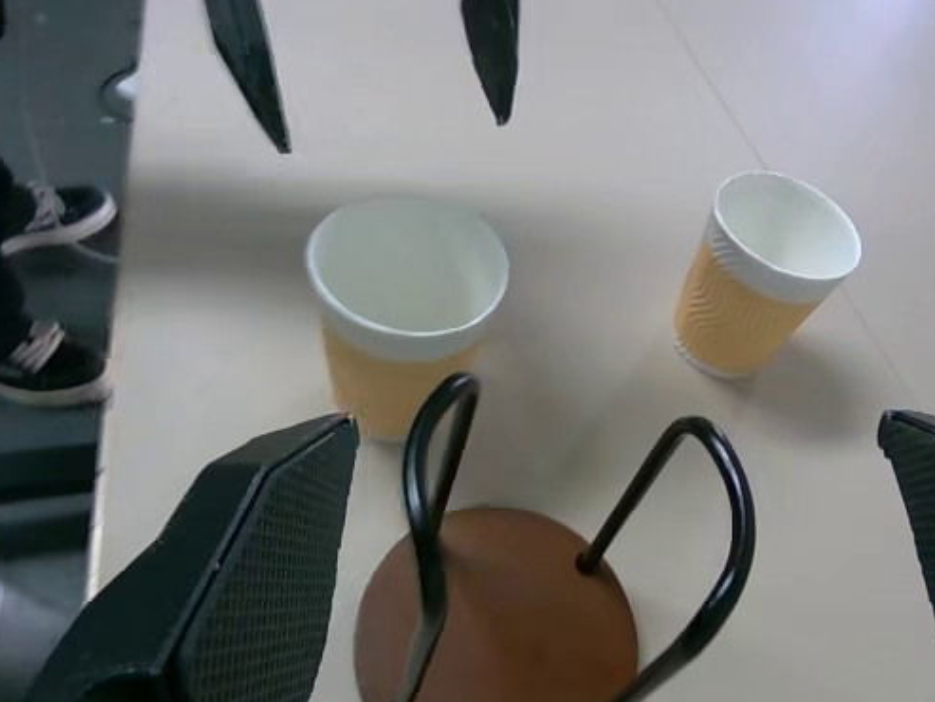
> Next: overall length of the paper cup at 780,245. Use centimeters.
10.2 cm
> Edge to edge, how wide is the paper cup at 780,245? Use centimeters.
6.3 cm
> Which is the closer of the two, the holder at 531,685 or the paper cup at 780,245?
the holder
